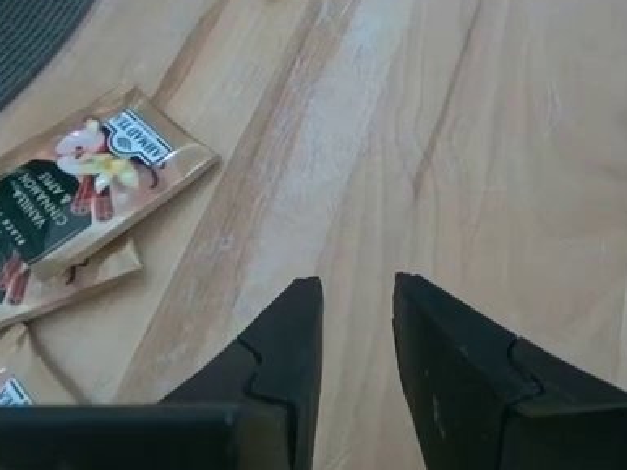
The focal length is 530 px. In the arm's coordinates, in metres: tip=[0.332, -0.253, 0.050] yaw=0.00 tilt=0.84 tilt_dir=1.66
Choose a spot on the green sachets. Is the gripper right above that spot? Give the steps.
Green sachets: pixel (81, 177)
Spot straight below the gripper: (357, 347)
Error right in the picture ≈ -0.097 m
Error up in the picture ≈ 0.062 m
Picture right, in the arm's axes = (cos(yaw), sin(yaw)) = (cos(0.00), sin(0.00)) = (1.000, 0.000)
Picture up, in the arm's axes = (-sin(yaw), cos(yaw)) = (0.000, 1.000)
Move = error right × picture right + error up × picture up = -0.097 × (1.000, 0.000) + 0.062 × (0.000, 1.000) = (-0.097, 0.062) m
Target = tip + move = (0.332, -0.253) + (-0.097, 0.062) = (0.235, -0.191) m
Length of the move = √((-0.097)² + 0.062²) = 0.115 m
Lined up (within 0.02 m)? 0.115 ≥ 0.02, so no
